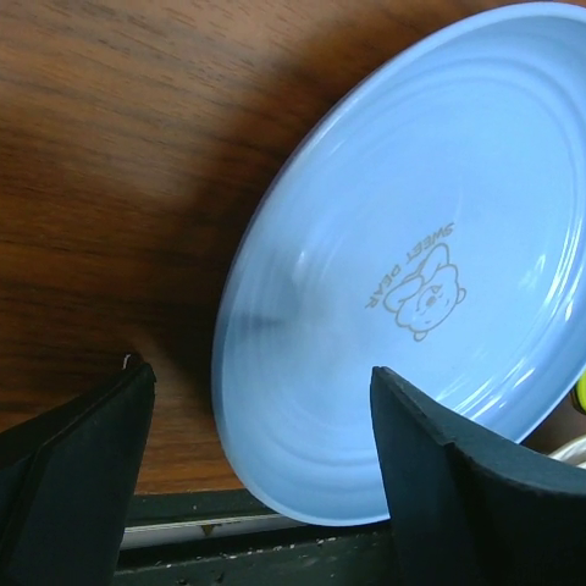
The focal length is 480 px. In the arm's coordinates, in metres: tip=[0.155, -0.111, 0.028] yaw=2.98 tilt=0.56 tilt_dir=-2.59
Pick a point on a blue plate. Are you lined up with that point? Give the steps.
Blue plate: at (452, 237)
Spot straight below the gripper: (252, 363)
Gap right in the picture ≈ 0.085 m
Gap up in the picture ≈ 0.027 m
Picture right, in the arm's axes = (cos(yaw), sin(yaw)) = (cos(2.98), sin(2.98)) = (-0.987, 0.161)
Picture up, in the arm's axes = (-sin(yaw), cos(yaw)) = (-0.161, -0.987)
Move = gap right * picture right + gap up * picture up = 0.085 * (-0.987, 0.161) + 0.027 * (-0.161, -0.987) = (-0.088, -0.013) m
Target = tip + move = (0.155, -0.111) + (-0.088, -0.013) = (0.067, -0.124) m
Distance to move = sqrt((-0.088)^2 + (-0.013)^2) = 0.089 m
Lined up (within 0.02 m)? 0.089 >= 0.02, so no
